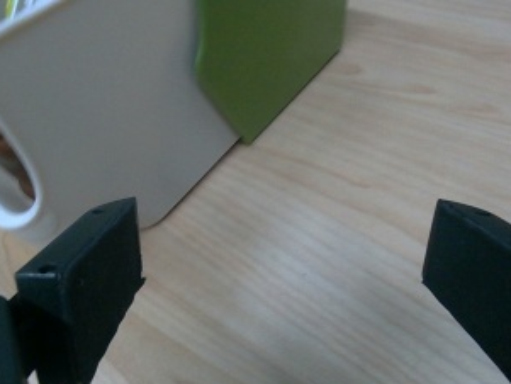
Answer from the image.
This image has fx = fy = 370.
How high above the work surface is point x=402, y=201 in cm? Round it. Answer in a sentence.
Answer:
Its height is 0 cm.
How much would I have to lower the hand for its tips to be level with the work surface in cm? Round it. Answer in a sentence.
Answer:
The tips are 6 cm up.
